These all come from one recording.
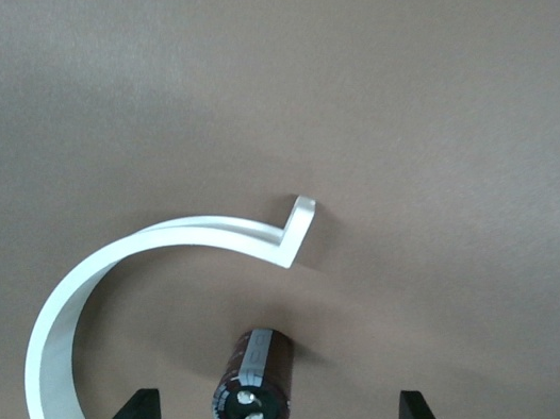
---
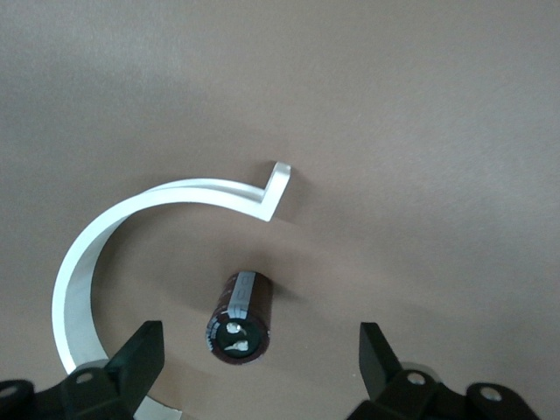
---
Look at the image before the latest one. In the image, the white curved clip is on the left.
